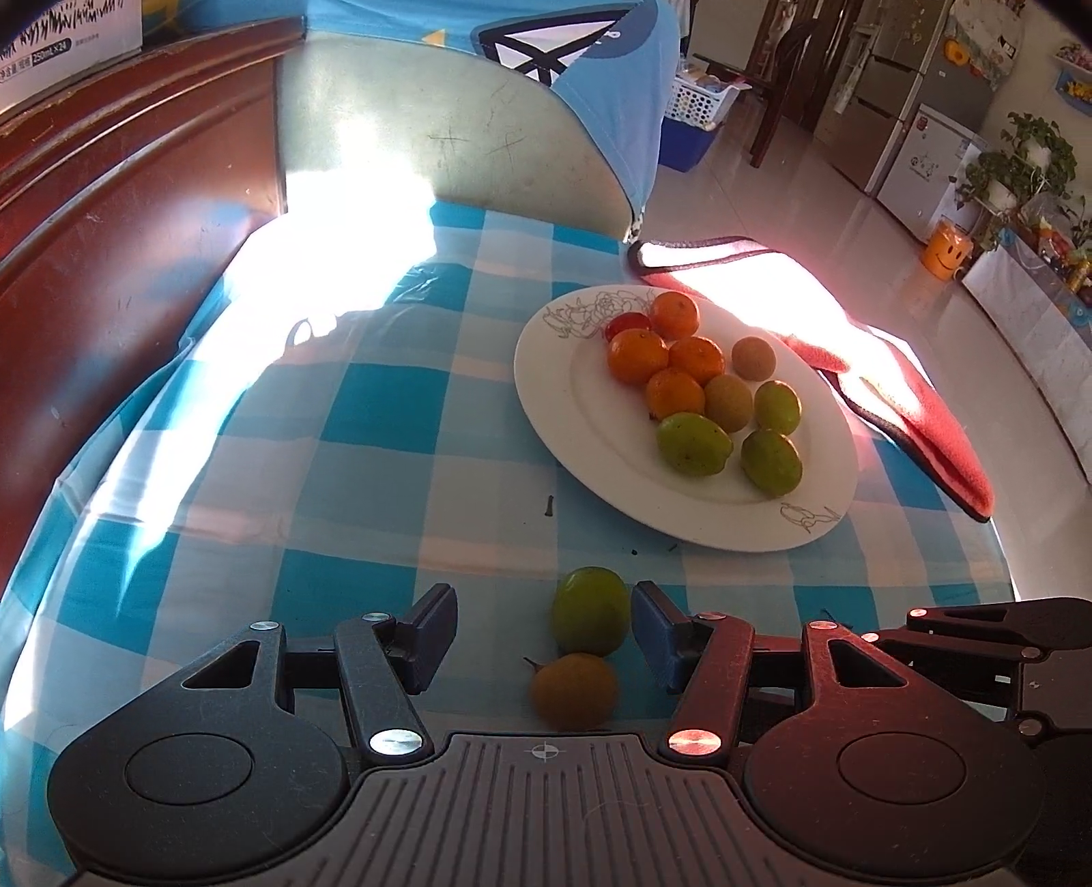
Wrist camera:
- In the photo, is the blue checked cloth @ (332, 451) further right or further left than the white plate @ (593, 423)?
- Left.
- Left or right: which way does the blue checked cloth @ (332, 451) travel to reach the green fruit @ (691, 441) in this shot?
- Right.
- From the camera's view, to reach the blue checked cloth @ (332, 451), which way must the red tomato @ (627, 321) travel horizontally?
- Left.
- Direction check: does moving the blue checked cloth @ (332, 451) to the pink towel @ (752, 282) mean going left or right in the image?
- Right.
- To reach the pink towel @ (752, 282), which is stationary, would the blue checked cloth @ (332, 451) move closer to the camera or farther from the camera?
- Farther.
